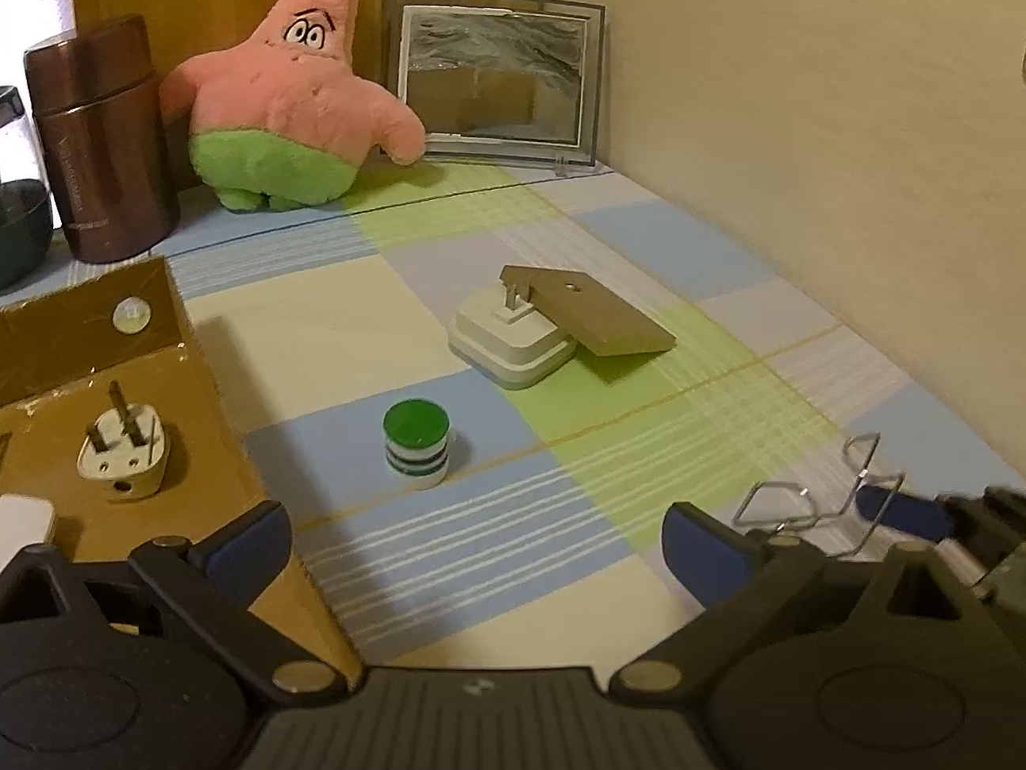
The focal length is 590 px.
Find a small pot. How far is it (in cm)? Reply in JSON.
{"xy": [416, 444], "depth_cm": 26.4}
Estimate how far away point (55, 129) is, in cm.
34.6
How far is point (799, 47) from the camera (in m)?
0.371
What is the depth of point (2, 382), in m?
0.279
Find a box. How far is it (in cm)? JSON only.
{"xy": [19, 343], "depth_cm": 27.7}
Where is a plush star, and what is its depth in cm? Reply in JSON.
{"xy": [288, 105], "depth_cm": 41.3}
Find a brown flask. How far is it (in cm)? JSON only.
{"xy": [101, 136], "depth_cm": 36.8}
